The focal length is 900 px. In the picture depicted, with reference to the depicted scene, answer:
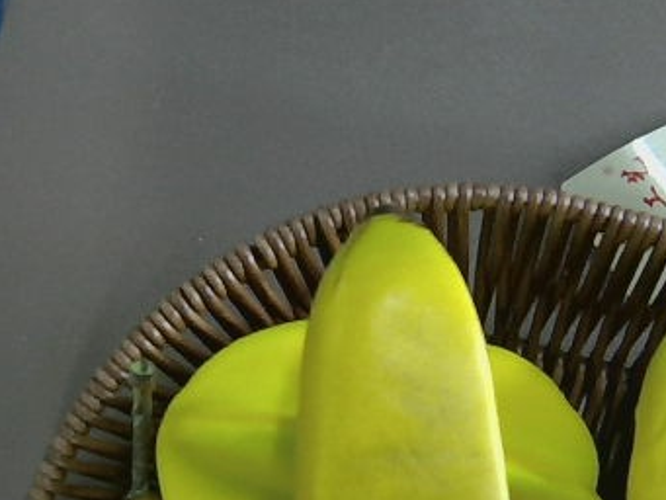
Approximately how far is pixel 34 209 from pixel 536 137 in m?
0.15

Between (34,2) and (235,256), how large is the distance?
11.6 cm

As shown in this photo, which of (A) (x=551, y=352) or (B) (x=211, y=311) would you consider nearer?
(B) (x=211, y=311)

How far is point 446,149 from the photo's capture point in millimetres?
270

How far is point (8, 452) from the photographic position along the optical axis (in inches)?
10.17

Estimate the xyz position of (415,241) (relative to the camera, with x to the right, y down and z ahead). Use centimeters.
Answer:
(1.6, -0.2, 17.6)

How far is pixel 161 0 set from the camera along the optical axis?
0.28 meters

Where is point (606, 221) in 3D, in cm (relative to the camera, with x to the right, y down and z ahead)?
(6.5, -0.7, 22.2)

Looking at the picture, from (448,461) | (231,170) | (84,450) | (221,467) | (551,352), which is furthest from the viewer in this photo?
(231,170)

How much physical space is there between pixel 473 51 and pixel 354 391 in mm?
146

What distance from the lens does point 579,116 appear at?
272 millimetres

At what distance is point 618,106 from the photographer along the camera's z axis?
27.2cm

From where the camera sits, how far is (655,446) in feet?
0.61

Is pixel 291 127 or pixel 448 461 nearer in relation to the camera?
pixel 448 461

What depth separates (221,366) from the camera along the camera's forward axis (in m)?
0.21

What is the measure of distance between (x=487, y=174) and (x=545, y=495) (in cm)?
10.6

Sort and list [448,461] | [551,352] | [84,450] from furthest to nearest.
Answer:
[551,352] → [84,450] → [448,461]

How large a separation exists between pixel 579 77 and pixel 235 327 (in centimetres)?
12.8

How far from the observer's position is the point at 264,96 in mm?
272

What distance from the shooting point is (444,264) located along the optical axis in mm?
173

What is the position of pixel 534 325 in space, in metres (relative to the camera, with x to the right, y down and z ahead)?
(0.054, 0.020, 0.245)

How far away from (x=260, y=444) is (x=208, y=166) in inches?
4.15

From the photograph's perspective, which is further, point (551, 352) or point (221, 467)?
point (551, 352)
